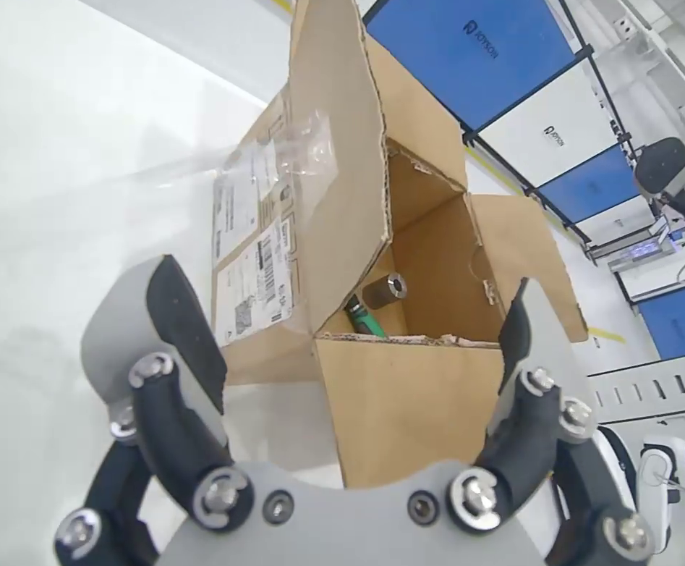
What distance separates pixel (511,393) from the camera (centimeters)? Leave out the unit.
8.3
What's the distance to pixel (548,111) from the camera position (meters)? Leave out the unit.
2.796
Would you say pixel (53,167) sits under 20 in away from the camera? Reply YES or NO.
YES
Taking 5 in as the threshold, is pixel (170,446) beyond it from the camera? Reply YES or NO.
NO
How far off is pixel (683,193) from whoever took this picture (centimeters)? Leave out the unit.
30.4
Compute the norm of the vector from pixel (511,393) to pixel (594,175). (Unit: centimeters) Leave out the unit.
455.8
